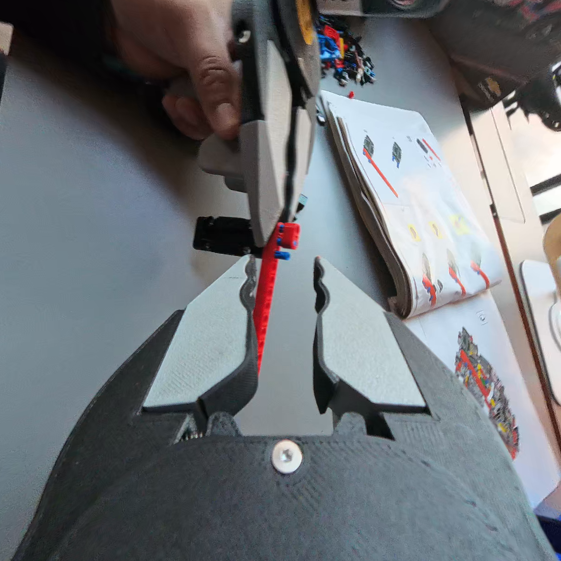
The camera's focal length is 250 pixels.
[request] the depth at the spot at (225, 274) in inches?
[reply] Approx. 4.6 inches.
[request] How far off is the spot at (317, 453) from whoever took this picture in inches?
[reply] Approx. 2.0 inches.
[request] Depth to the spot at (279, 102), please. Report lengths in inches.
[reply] Approx. 5.5 inches.
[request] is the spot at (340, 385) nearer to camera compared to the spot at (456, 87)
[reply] Yes.
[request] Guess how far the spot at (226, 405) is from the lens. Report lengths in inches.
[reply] Approx. 2.7 inches.
